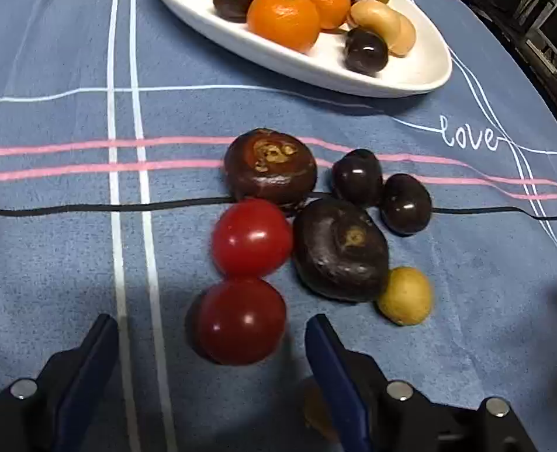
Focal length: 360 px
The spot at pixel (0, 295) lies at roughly 10.6 centimetres from the camera.
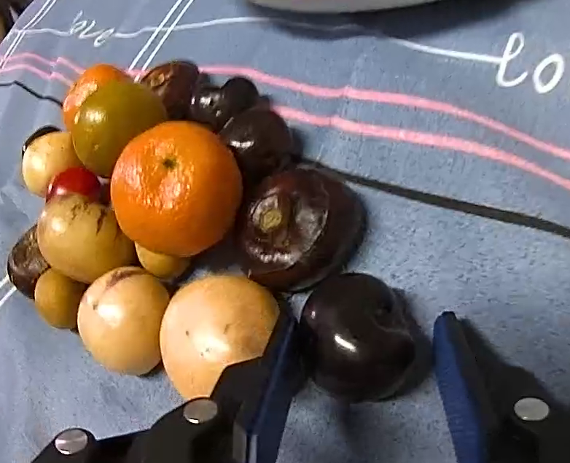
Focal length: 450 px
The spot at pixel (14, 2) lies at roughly 173.7 centimetres from the camera.
